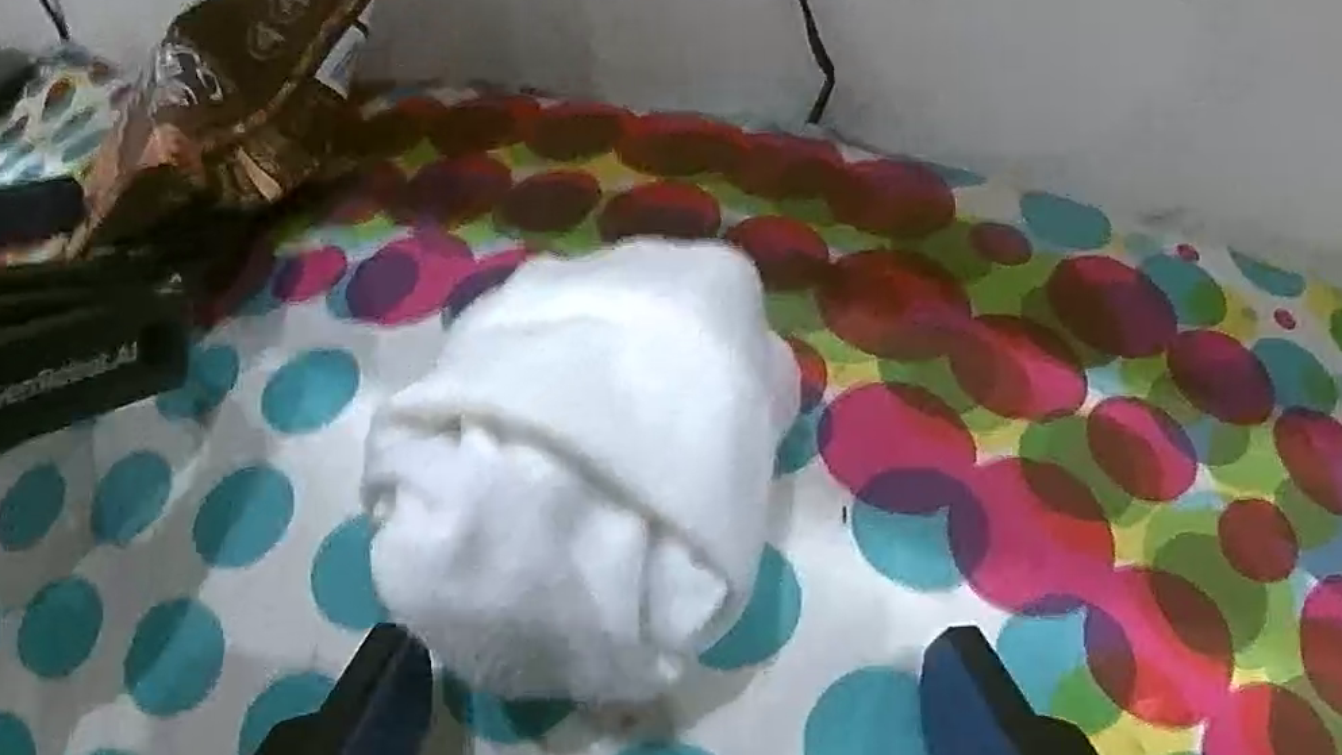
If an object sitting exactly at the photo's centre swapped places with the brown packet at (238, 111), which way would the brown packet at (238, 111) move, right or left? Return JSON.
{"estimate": "right"}
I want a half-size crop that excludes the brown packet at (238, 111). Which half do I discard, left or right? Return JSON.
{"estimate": "left"}
